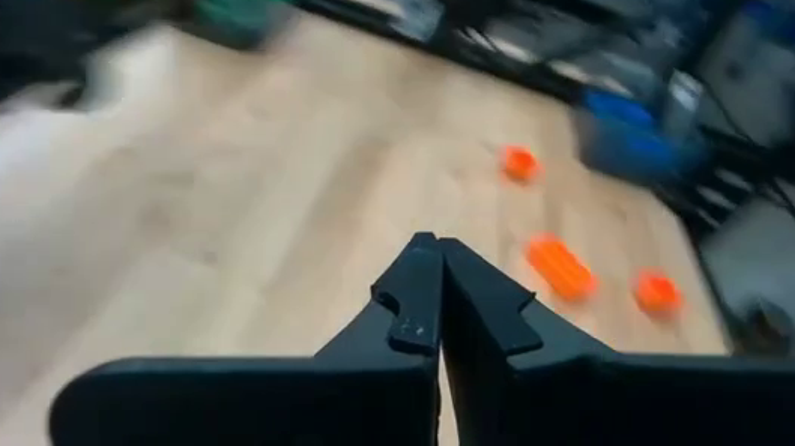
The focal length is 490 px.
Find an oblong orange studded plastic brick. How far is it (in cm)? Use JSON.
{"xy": [555, 263], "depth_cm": 46.8}
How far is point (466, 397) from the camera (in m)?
0.080
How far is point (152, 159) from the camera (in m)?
0.453
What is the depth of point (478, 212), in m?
0.522
